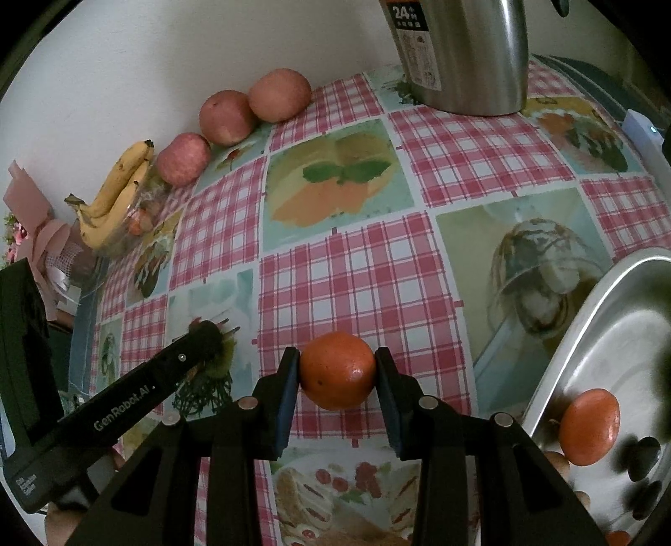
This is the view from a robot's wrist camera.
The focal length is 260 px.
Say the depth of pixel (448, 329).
Pixel (448, 329) sits about 12.1 cm away.

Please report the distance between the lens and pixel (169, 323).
I'd say 21.0 cm.

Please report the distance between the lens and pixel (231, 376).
About 16.3 cm from the camera.

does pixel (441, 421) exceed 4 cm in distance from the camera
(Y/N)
Y

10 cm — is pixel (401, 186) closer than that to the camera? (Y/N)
N

